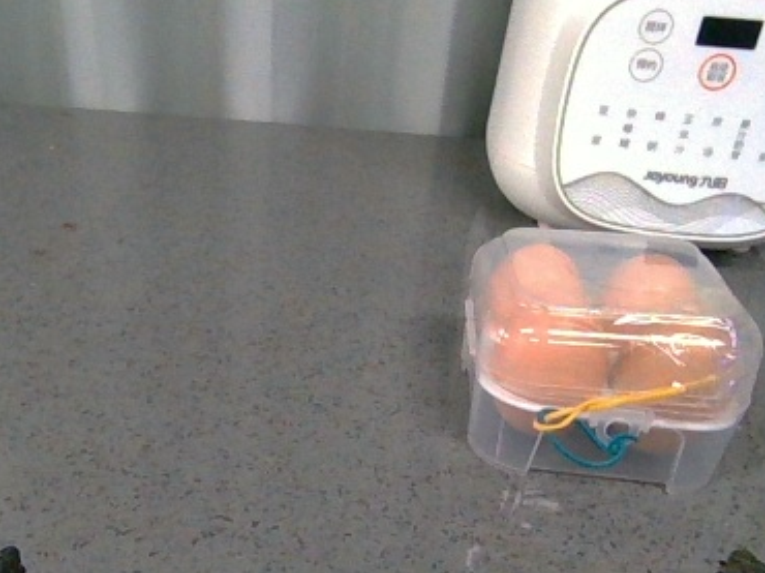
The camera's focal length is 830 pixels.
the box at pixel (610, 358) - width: 4.1 in.
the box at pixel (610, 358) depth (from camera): 11.7 in.
